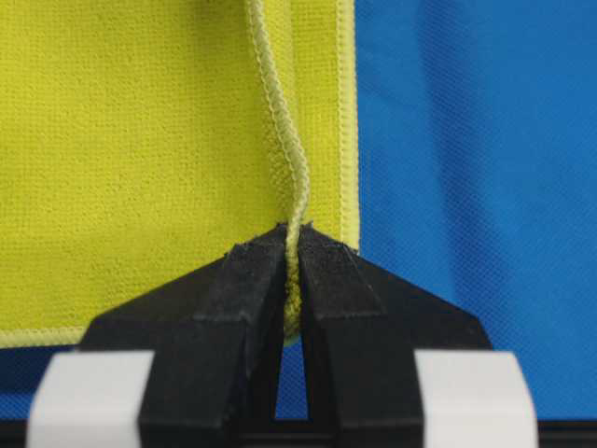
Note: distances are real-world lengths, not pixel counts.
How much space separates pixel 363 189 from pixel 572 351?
75 mm

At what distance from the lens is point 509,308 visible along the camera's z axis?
0.562ft

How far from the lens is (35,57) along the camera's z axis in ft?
0.608

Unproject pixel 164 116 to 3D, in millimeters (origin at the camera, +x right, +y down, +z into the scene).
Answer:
(-38, -32, 183)

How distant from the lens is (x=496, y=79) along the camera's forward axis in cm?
18.2

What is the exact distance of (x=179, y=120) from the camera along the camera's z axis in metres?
0.183

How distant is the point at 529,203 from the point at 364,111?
56 millimetres

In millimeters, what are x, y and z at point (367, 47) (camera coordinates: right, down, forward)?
(25, -54, 185)

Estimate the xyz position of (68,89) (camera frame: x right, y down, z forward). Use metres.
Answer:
(-0.068, -0.041, 0.185)

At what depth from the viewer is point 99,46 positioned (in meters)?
0.186

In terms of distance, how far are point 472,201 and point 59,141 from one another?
12.7 centimetres

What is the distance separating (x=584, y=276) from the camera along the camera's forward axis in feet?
0.561

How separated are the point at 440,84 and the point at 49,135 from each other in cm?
12.1

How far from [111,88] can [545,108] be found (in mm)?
133

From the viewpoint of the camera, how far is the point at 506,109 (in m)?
0.180

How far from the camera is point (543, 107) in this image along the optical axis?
0.590ft

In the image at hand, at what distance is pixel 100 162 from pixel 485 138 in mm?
117

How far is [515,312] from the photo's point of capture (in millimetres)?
171
